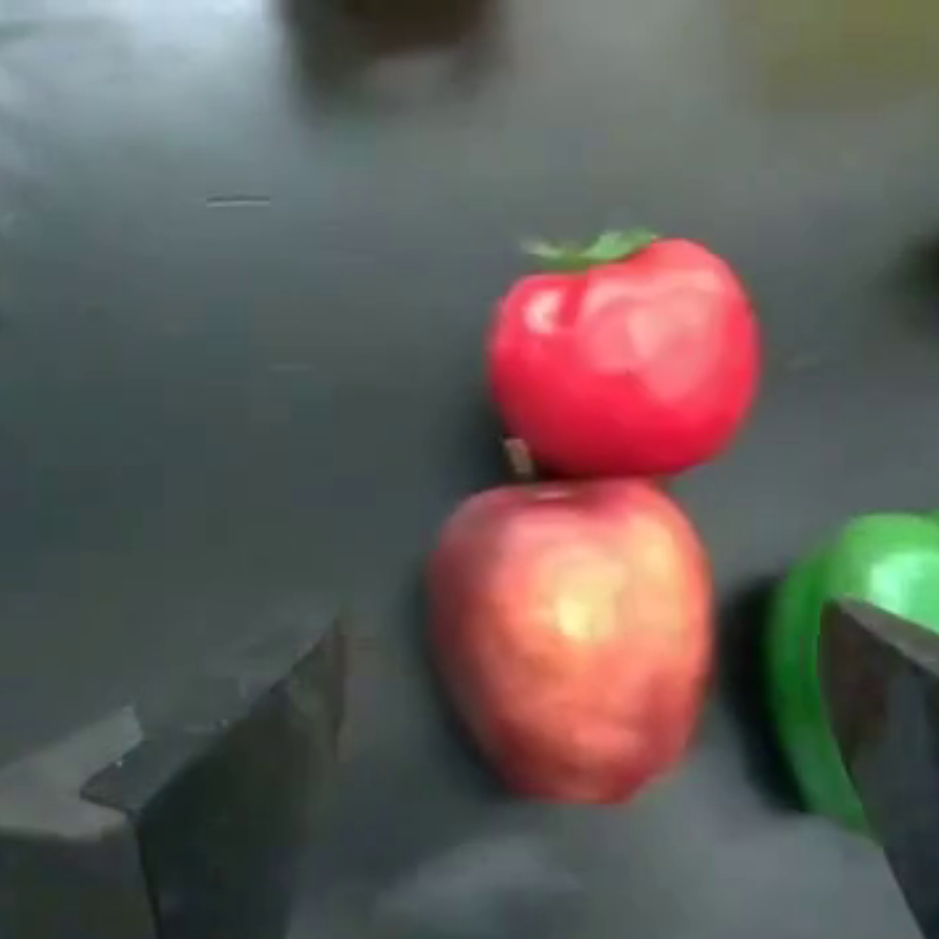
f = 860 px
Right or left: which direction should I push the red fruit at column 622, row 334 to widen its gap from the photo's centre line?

Right

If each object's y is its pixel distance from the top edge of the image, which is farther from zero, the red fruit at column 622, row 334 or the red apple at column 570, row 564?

The red apple

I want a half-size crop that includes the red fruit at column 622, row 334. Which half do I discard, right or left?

Left

